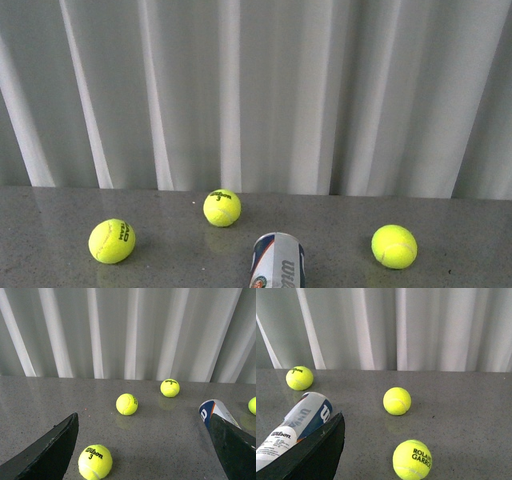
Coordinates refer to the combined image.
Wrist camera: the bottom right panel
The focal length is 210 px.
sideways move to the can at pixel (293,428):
left: 22.4 cm
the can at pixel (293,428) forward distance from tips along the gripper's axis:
20.0 cm
